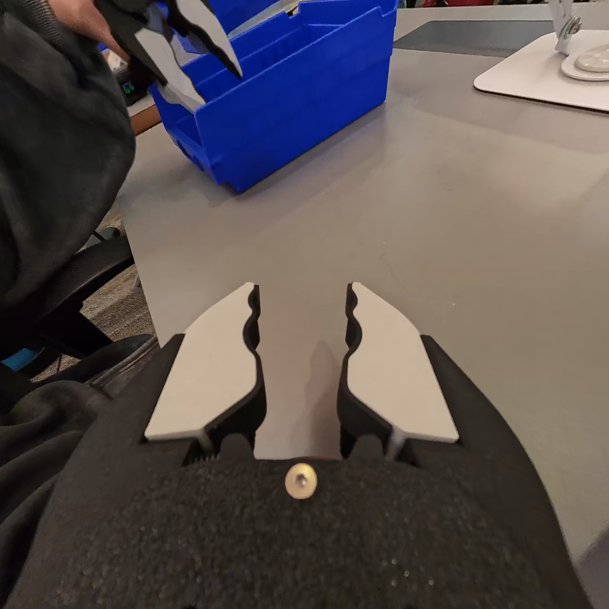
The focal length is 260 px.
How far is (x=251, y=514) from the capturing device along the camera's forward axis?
1.76 inches

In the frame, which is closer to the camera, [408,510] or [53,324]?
[408,510]

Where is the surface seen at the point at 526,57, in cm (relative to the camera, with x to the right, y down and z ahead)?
(29.5, -32.7, 33.9)

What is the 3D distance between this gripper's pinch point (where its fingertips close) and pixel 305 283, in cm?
9.3

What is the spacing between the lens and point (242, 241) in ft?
0.954

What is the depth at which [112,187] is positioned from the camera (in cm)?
37.6

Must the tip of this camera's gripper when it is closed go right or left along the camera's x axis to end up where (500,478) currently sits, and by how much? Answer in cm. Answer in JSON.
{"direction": "right", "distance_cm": 4.2}

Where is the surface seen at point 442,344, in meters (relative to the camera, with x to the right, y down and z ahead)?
(0.095, 0.028, 0.176)

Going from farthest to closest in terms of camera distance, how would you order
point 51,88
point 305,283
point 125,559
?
1. point 51,88
2. point 305,283
3. point 125,559

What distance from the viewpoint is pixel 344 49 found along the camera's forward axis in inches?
11.61

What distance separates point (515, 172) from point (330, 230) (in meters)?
0.182

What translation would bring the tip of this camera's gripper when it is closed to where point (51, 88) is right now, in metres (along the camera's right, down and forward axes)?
(-0.282, -0.232, 0.142)

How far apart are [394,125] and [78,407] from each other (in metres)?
0.501

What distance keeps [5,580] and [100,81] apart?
0.485 metres

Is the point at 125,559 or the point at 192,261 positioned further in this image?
the point at 192,261

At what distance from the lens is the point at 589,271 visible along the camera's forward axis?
0.583ft

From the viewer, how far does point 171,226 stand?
1.132 ft

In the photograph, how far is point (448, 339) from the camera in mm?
177

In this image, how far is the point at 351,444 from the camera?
0.158 metres

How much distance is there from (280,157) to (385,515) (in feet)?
1.245

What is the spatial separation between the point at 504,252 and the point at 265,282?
0.662 ft

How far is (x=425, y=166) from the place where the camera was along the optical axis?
0.920 ft

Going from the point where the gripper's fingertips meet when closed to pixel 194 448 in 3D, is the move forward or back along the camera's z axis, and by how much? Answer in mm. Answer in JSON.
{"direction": "back", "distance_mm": 84}

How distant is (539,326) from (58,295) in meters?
0.518

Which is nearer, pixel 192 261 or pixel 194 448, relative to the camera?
pixel 194 448

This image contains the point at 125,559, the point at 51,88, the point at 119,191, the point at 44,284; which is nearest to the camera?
the point at 125,559

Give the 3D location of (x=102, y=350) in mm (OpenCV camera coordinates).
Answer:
(-304, 69, 385)
